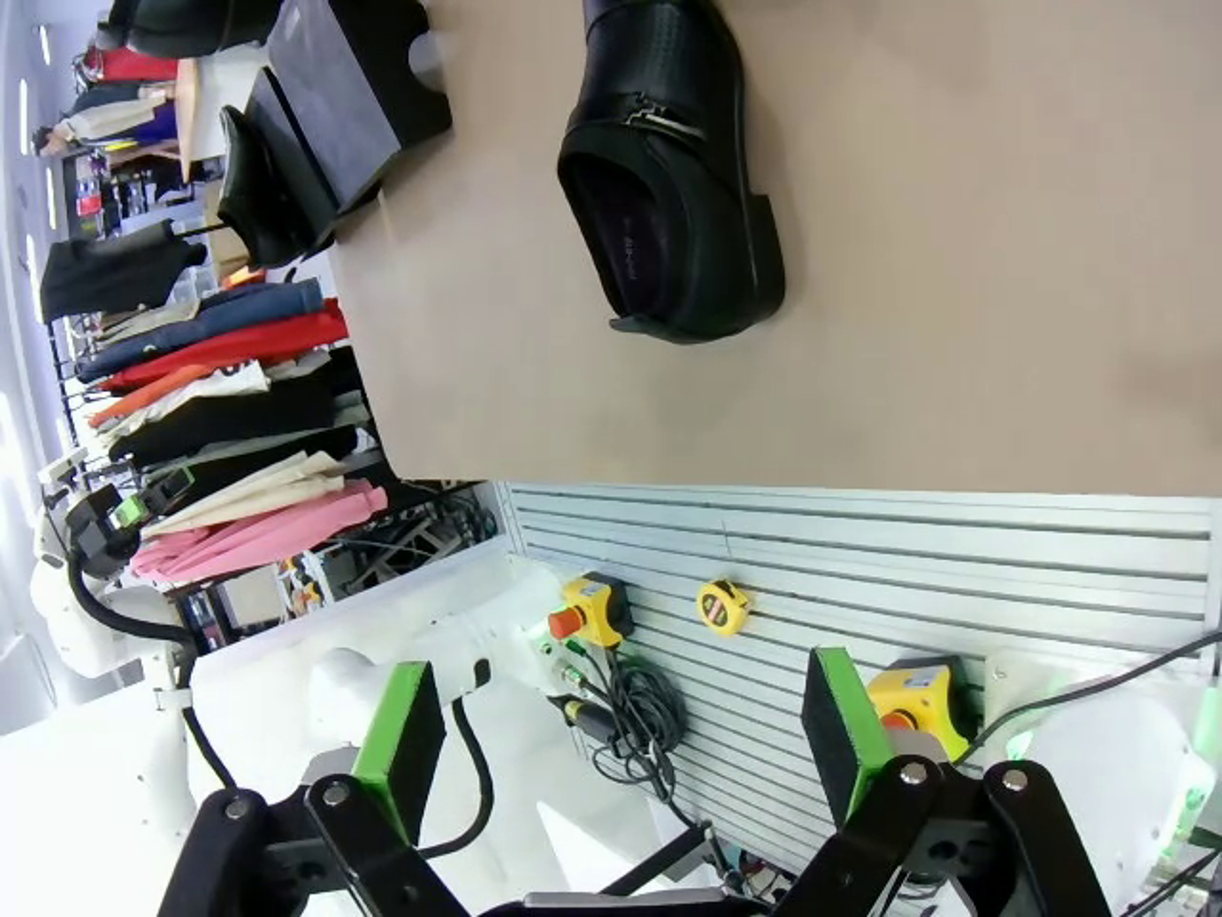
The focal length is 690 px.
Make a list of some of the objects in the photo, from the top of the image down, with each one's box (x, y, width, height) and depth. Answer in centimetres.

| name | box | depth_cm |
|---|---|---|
| black leather shoe | [558, 0, 227, 344] | 33.6 |
| black garment | [67, 82, 74, 35] | 298.7 |
| white garment | [65, 90, 103, 51] | 314.9 |
| black garment | [42, 220, 166, 103] | 152.9 |
| white garment | [97, 298, 103, 48] | 155.8 |
| red garment | [101, 300, 247, 92] | 174.7 |
| white garment | [99, 361, 170, 88] | 167.1 |
| black garment | [109, 373, 225, 95] | 181.5 |
| black garment | [174, 426, 183, 86] | 169.0 |
| white garment | [141, 451, 203, 86] | 183.1 |
| pink garment | [132, 481, 256, 102] | 178.5 |
| yellow tape measure | [697, 581, 51, 55] | 72.9 |

